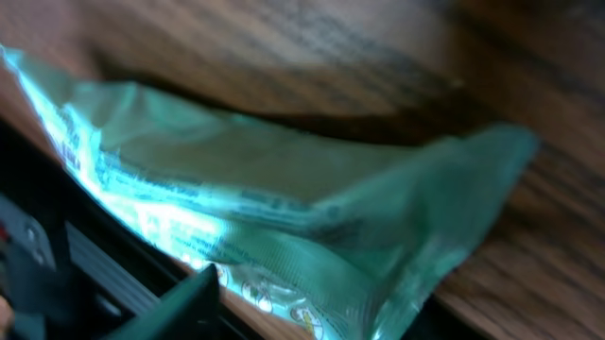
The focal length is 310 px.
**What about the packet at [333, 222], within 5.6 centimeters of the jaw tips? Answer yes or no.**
yes

